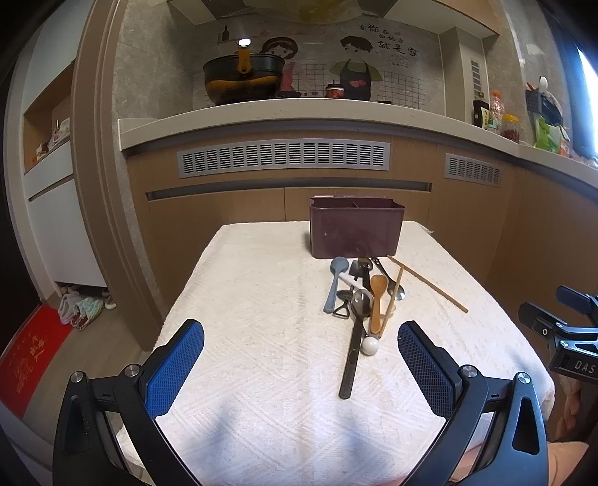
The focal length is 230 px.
How far does the point at <246, 385> lie from the point of view of this shot, in cm? 21.3 cm
Which is closer: the point at <237, 253>, the point at <229, 370>? The point at <229, 370>
How far is the point at <317, 177> from me, looking through this camera, in cm? 58.9 cm
